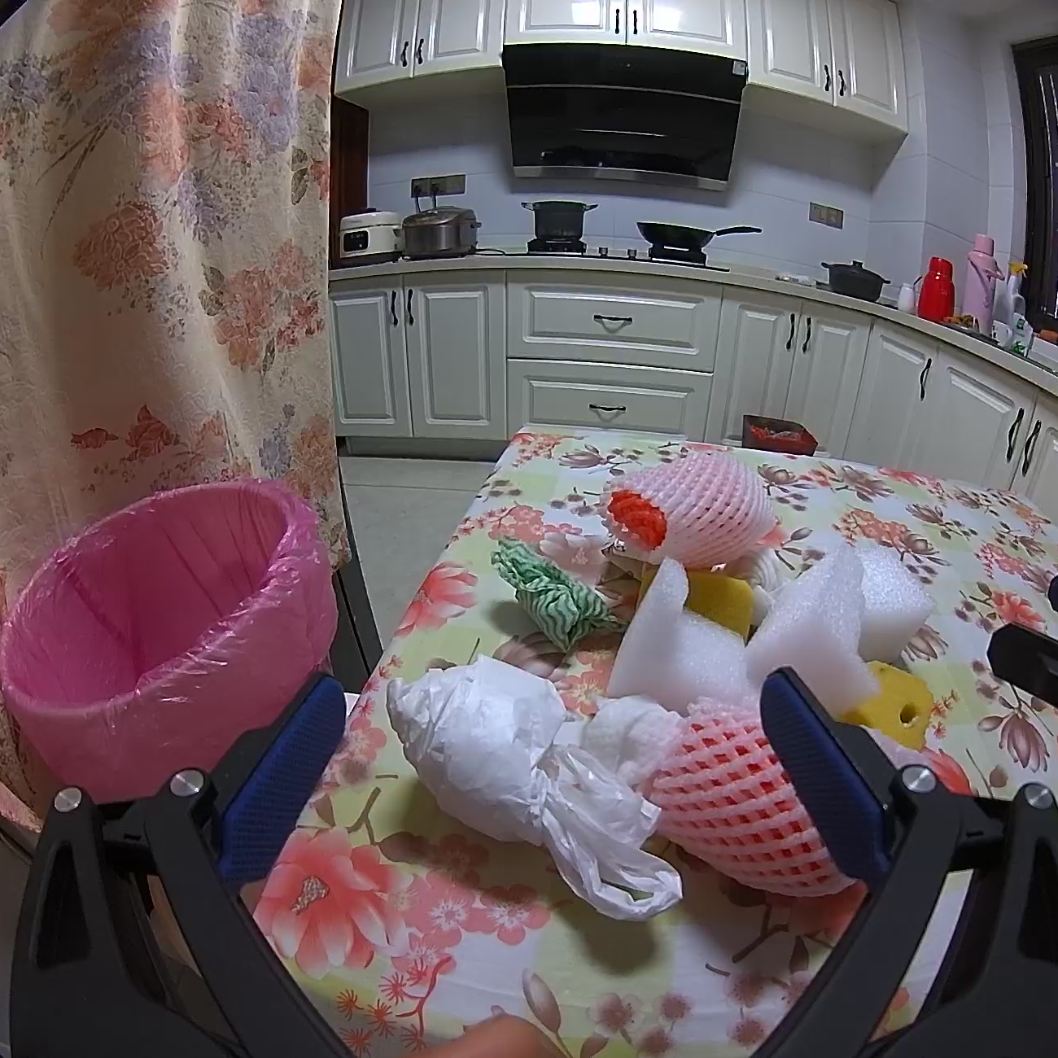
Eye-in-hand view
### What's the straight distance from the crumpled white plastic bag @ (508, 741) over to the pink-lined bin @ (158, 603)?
34.8 cm

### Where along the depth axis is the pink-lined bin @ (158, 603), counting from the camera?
32.3 cm

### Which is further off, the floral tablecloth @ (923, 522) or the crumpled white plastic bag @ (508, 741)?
the floral tablecloth

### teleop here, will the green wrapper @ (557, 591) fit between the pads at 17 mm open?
no

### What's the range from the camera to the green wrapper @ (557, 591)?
29.3 cm

